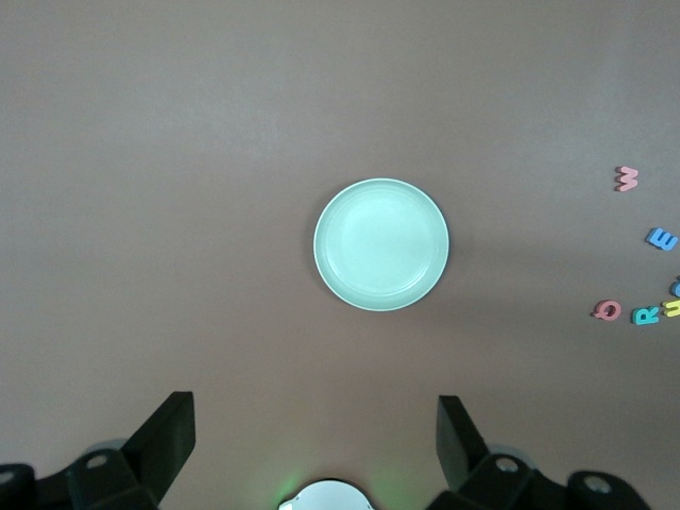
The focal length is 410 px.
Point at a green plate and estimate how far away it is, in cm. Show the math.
Location: (380, 236)
Edges: (313, 244), (448, 244)
Span in the image = 448 - 313 = 135 px
Real span: about 20.0 cm
Distance = focal length * real span / span in the image = 410 * 20.0 / 135 = 60.7 cm
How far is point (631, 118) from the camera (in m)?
0.586
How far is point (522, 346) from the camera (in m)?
0.661
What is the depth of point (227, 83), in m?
0.595
